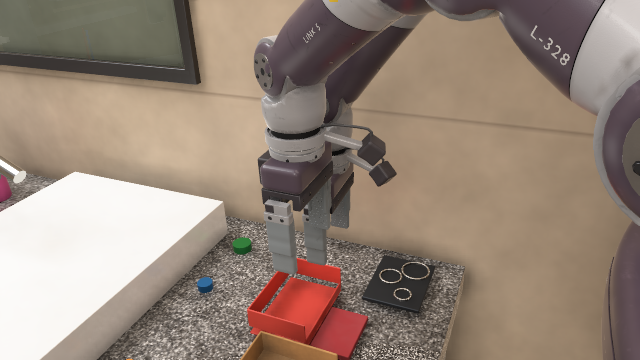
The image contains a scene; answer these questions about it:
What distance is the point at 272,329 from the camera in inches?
30.68

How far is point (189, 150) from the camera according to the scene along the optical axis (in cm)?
110.0

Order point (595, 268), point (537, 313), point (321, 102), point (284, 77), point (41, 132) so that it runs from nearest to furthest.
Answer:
point (284, 77) → point (321, 102) → point (595, 268) → point (537, 313) → point (41, 132)

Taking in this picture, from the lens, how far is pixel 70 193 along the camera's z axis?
1.098 m

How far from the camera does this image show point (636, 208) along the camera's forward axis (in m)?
0.234

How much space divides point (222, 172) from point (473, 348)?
0.643 meters

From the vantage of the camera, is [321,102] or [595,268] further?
[595,268]

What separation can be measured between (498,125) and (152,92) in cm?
70.3

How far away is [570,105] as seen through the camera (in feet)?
2.456

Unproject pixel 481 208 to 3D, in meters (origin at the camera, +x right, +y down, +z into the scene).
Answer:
(0.285, 0.050, 0.882)

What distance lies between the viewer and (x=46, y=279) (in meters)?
0.832

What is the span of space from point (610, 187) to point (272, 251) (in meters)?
0.394

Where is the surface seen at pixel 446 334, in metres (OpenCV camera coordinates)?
(0.202, 0.247, 0.801)

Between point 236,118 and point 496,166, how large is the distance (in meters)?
0.505

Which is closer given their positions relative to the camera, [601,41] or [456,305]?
[601,41]

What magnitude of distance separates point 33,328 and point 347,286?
0.502m

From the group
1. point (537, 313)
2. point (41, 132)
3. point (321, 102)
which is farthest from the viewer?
point (41, 132)

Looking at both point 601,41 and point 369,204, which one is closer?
point 601,41

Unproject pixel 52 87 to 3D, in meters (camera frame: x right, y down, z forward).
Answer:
(-0.634, -0.219, 1.187)

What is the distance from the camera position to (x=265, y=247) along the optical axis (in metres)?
1.028

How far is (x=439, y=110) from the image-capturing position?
0.833 meters

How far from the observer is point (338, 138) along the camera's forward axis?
21.68 inches

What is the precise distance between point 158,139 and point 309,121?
27.29 inches
